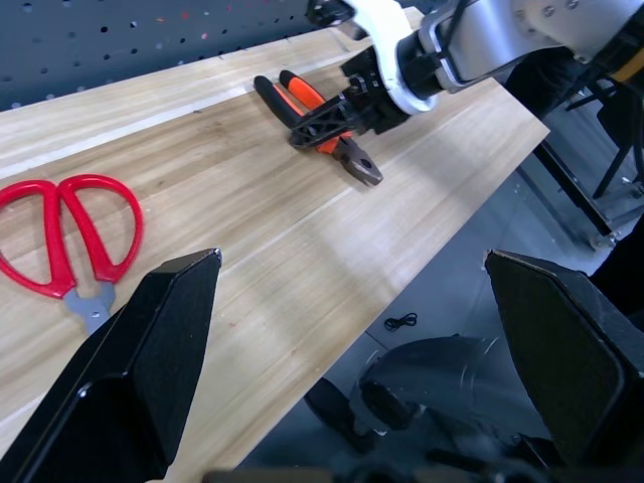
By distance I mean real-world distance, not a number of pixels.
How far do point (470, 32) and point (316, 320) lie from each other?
223 mm

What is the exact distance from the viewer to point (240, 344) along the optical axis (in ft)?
0.846

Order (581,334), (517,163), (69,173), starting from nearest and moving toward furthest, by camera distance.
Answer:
(581,334) < (69,173) < (517,163)

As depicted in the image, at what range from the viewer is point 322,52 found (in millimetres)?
466

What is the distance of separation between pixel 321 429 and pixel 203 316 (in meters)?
0.877

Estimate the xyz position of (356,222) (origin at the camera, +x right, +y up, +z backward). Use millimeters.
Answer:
(31, 17, -345)

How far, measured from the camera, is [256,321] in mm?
269

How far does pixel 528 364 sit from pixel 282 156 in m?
0.301

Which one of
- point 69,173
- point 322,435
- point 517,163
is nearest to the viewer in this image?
point 69,173

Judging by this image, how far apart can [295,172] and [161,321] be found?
11.53 inches

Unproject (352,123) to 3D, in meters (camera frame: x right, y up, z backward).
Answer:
(0.027, 0.099, -0.331)

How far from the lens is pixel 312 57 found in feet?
1.491

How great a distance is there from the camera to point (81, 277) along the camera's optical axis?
246 mm

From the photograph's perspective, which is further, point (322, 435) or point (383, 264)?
point (322, 435)

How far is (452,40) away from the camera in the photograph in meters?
0.273

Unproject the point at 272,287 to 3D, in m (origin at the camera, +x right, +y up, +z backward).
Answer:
(-0.035, -0.032, -0.286)

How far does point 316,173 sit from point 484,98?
1.103 feet

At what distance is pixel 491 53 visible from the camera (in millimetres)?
262

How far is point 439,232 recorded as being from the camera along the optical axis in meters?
0.374

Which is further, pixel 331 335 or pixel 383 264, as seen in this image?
pixel 383 264

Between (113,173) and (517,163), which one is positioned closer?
(113,173)

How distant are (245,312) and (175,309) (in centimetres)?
19.9

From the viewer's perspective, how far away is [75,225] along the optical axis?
0.262 meters
